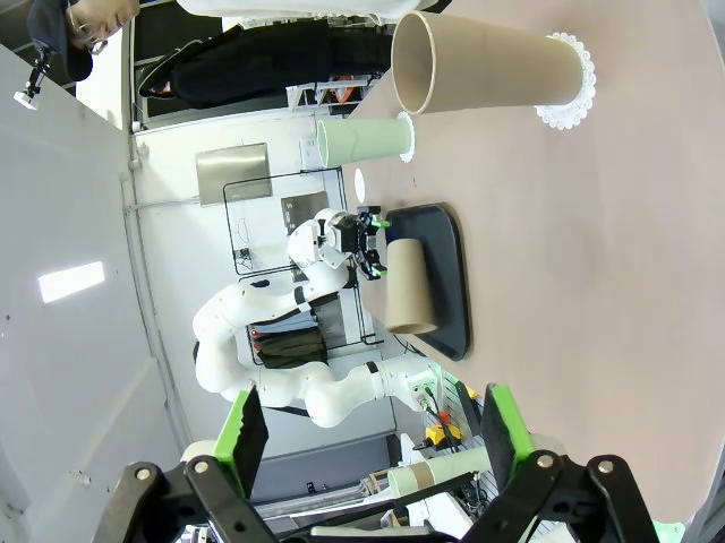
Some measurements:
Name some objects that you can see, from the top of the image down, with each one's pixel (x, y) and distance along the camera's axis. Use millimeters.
beige cup: [441, 62], 255 mm
white lace doily: [569, 115], 336 mm
light green cup: [340, 141], 668 mm
white round coaster: [358, 178], 1125 mm
black tray: [432, 225], 692 mm
beige cup: [409, 304], 696 mm
dark folded clothing: [293, 342], 4313 mm
light green cup: [403, 480], 886 mm

